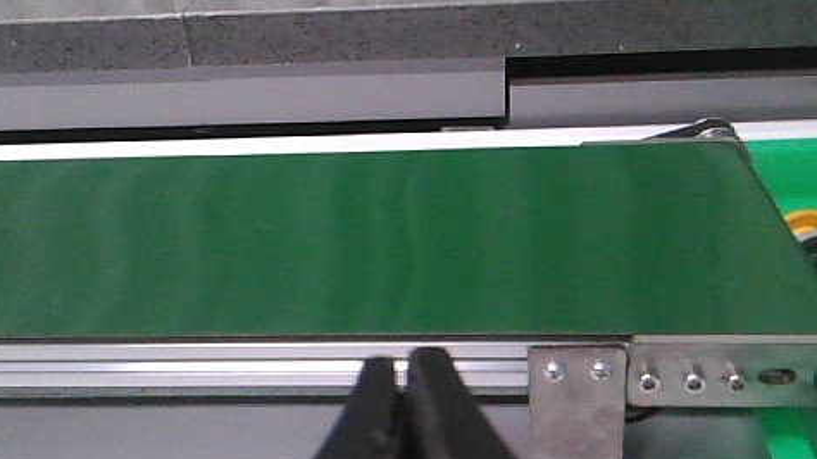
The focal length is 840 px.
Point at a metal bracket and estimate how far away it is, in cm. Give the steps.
Position in the image: (576, 414)
Edges: (530, 421), (624, 421)
Size in pixels = 624 − 530 = 94 px
Physical size ≈ 3.3 cm
Distance = focal length × physical size ÷ size in pixels = 840 × 3.3 ÷ 94 = 29.5 cm
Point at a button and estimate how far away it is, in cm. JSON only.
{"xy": [816, 221], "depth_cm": 39.4}
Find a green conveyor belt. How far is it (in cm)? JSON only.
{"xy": [302, 247], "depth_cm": 35.3}
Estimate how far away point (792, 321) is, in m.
0.286
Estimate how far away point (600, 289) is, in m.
0.311
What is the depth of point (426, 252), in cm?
34.2
